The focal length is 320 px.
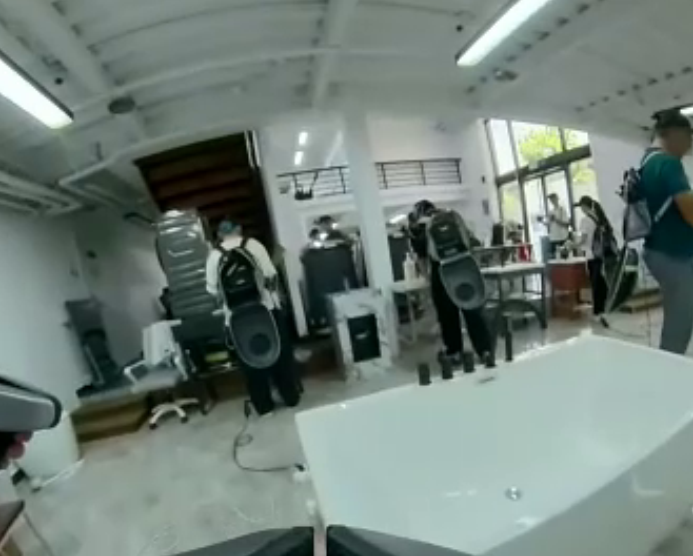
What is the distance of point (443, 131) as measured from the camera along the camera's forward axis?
561.0 centimetres

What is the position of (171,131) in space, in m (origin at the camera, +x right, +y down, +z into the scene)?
(-1.639, -1.502, 2.894)

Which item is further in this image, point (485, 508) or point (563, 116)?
point (563, 116)

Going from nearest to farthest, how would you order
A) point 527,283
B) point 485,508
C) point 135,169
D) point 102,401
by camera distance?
point 485,508 → point 102,401 → point 135,169 → point 527,283

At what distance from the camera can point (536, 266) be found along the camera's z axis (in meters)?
3.575

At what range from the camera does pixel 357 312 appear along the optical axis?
282.5cm

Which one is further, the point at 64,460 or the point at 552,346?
the point at 64,460

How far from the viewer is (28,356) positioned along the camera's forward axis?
7.210 ft

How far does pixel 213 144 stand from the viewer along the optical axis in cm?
337.8

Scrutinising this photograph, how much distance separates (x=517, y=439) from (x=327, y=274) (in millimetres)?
2531

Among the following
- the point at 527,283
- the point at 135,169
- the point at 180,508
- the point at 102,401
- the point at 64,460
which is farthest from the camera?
the point at 527,283

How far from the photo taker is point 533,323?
3.639 meters

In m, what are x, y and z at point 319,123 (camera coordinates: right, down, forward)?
(-0.268, -1.639, 3.381)

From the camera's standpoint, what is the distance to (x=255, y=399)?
2347 mm

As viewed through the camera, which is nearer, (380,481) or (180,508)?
(380,481)

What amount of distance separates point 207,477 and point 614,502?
6.307 ft

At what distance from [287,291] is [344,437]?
2463 mm

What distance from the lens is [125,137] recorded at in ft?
9.324

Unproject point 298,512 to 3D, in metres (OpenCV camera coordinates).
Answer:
(-0.216, 1.051, 1.174)

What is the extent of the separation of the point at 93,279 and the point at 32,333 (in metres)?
1.413

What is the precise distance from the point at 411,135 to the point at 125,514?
6.187 meters

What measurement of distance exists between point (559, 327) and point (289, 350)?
10.109ft

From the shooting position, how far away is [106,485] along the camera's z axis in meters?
1.497
